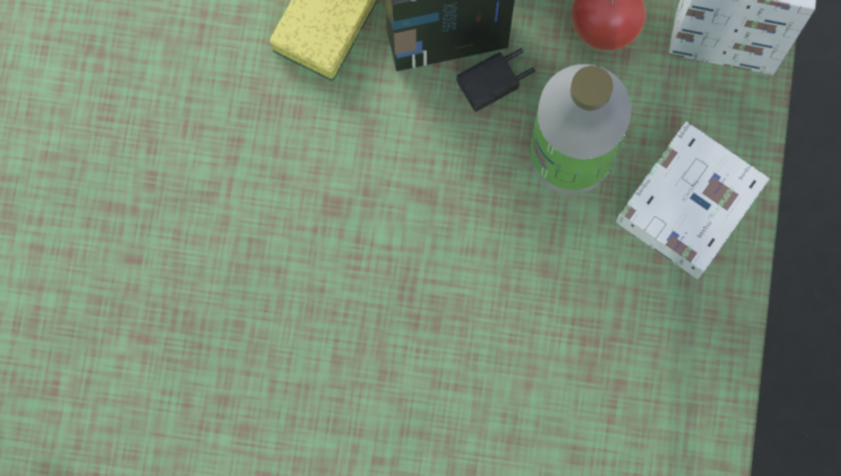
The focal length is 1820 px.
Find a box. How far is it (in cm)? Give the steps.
Pixel: (691, 199)
Endpoints: (656, 249), (727, 150)
Size in pixels = √((727 - 656)² + (249 - 150)²) = 122 px
Real size ≈ 9.8 cm
Distance from the camera = focal length × real size / size in pixels = 1820 × 9.8 / 122 = 146.2 cm
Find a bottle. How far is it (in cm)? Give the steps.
Pixel: (578, 128)
Endpoints: (536, 115), (620, 143)
Size in pixels = √((620 - 536)² + (143 - 115)²) = 89 px
Real size ≈ 6.6 cm
Distance from the camera = focal length × real size / size in pixels = 1820 × 6.6 / 89 = 135.0 cm
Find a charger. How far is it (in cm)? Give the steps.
Pixel: (490, 79)
Endpoints: (486, 58), (506, 95)
Size in pixels = √((506 - 486)² + (95 - 58)²) = 42 px
Real size ≈ 3.4 cm
Distance from the camera = focal length × real size / size in pixels = 1820 × 3.4 / 42 = 147.3 cm
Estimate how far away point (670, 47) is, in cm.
149.4
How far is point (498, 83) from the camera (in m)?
1.482
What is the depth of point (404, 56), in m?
1.468
